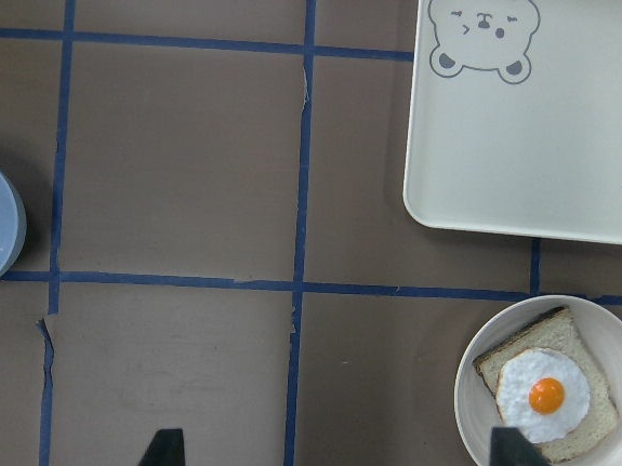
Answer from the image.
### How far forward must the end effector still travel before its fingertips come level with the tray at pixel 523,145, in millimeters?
367 mm along the approach axis.

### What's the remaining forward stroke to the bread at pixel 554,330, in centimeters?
I'd say 32.7 cm.

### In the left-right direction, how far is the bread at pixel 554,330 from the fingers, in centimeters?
It comes to 23.9 cm to the right.

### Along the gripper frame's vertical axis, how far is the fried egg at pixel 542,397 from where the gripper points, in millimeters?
It's 106 mm down in the gripper's frame.

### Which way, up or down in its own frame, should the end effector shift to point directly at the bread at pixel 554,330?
Shift down.

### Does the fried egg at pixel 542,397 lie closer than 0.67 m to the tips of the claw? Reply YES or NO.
YES

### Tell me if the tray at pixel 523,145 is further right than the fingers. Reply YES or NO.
YES

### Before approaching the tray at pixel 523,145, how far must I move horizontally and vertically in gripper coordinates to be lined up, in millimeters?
Go 217 mm to the right and 135 mm up.

